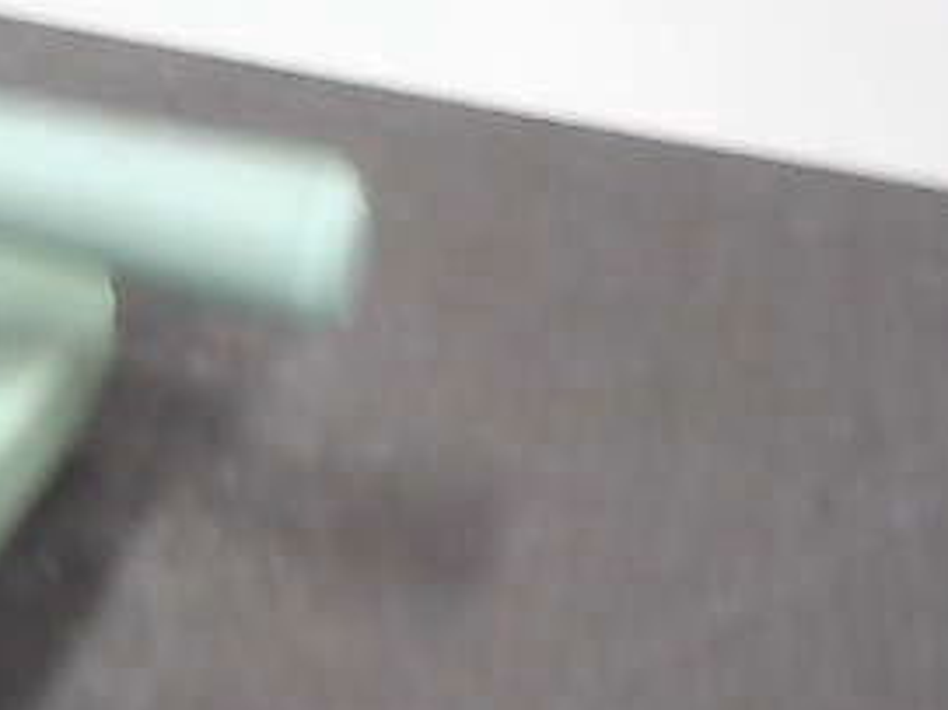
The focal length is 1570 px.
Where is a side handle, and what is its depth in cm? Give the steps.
Location: (236, 218)
Endpoints: (133, 275), (160, 123)
Span in the image = sqrt((160 - 133)^2 + (275 - 123)^2) = 154 px
True span ≈ 3.1 cm
Distance = focal length * true span / span in the image = 1570 * 3.1 / 154 = 31.6 cm
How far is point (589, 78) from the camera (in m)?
0.703
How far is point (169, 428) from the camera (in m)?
0.447
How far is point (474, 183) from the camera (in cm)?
63.0
